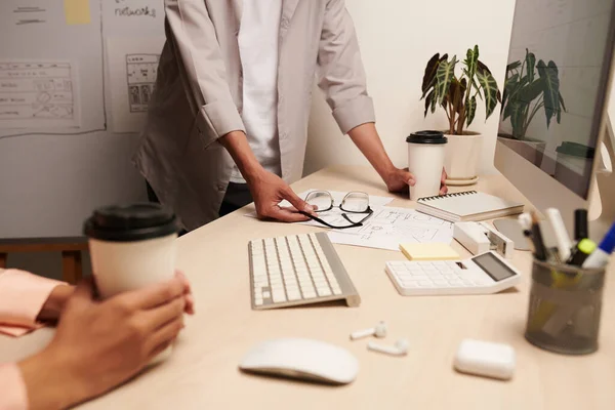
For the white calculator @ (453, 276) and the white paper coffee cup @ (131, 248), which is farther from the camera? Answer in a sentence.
From the camera's viewpoint, the farther of the white calculator @ (453, 276) and the white paper coffee cup @ (131, 248) is the white calculator.
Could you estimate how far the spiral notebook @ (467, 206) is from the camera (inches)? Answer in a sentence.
The distance between the lens and the spiral notebook @ (467, 206) is 51.4 in.
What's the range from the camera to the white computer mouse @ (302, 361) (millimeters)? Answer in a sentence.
From where the picture was taken, the white computer mouse @ (302, 361) is about 799 mm away.
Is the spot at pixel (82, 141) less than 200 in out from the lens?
Yes
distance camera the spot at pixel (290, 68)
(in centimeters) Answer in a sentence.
The estimated depth of the spot at pixel (290, 68) from the camera is 160.3 cm.
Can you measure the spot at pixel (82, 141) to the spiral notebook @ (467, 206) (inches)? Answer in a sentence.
The spot at pixel (82, 141) and the spiral notebook @ (467, 206) sit about 40.6 in from each other.
